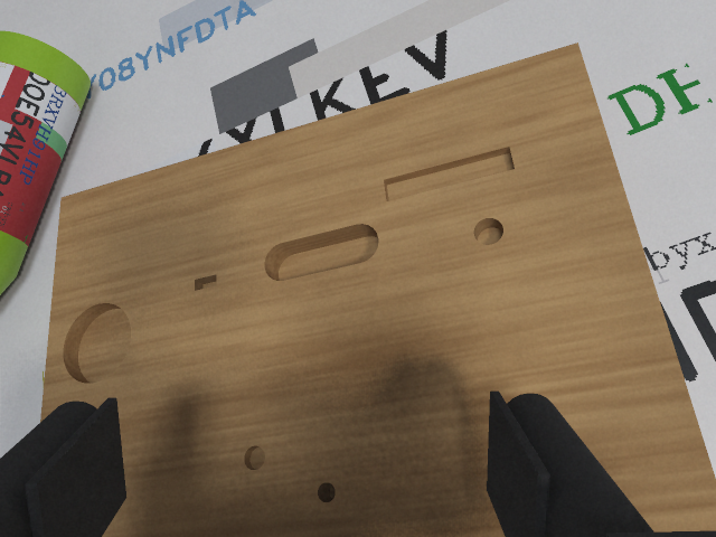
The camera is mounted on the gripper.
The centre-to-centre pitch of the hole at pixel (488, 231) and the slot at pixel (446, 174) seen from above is 2.5cm.
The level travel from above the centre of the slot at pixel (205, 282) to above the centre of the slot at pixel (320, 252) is 4.3cm.
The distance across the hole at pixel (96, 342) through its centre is 2.9cm.
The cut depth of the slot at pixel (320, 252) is 1.1cm.
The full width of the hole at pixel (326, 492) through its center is 0.5cm.
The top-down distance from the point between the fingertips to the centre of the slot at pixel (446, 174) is 9.0cm.
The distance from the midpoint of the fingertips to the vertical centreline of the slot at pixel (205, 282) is 8.5cm.
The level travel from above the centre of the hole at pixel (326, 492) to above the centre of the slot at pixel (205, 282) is 8.3cm.
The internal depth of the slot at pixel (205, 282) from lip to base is 0.6cm.
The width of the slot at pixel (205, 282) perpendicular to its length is 0.4cm.
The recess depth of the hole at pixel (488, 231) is 0.8cm.
